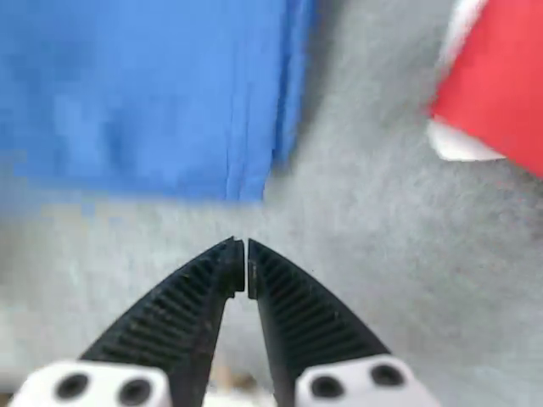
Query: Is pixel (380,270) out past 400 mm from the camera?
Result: no
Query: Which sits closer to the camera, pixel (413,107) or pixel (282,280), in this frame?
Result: pixel (282,280)
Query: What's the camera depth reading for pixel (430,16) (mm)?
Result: 159
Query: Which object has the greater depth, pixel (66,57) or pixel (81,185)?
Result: pixel (81,185)
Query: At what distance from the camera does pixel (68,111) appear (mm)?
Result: 185
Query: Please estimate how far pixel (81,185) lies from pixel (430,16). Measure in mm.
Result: 183
